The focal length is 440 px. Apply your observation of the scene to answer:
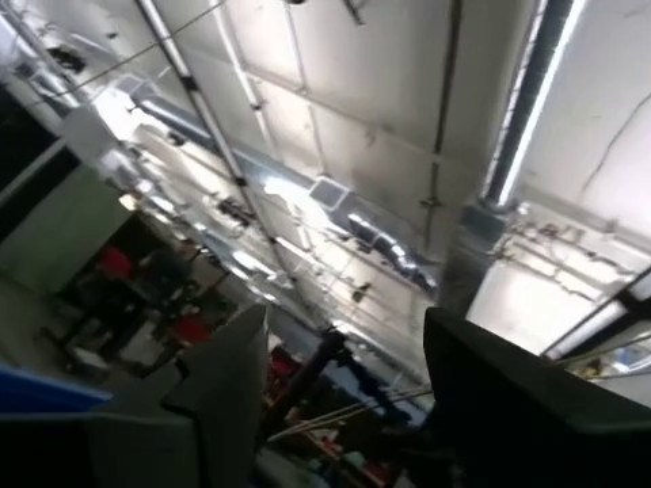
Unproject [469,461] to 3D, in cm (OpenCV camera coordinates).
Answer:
(2.7, 4.1, 8.3)

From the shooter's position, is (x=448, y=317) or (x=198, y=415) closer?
(x=198, y=415)

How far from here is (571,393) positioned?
65mm

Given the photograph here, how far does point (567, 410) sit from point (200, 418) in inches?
1.95

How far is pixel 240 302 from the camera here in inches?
198.14

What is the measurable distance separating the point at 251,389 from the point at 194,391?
22mm

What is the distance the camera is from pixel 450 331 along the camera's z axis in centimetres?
9.0

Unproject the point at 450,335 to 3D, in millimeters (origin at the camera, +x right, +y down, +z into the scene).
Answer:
(25, 19, 90)

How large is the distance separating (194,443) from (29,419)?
0.080ft

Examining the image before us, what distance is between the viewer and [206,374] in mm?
68

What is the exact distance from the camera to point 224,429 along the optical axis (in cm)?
6.6

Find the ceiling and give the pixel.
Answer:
(346,320)

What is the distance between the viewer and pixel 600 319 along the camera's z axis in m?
2.417

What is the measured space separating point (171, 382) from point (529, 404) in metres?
0.053

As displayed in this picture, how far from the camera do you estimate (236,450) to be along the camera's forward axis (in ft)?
0.242

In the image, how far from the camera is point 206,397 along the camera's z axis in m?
0.061
